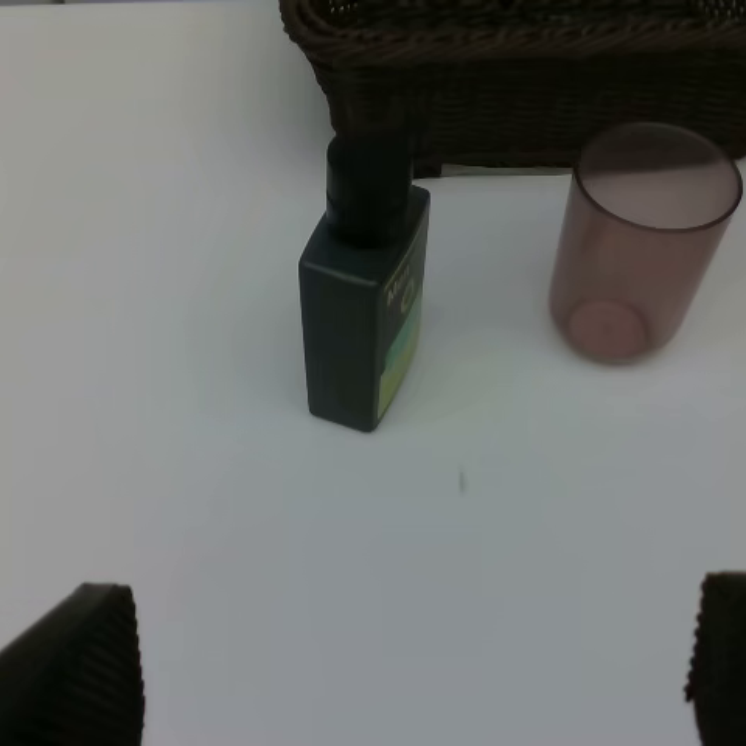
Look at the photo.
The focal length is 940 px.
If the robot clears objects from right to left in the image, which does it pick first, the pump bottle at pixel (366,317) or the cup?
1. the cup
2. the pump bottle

1

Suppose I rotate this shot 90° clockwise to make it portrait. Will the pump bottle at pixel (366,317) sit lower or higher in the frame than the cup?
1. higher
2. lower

1

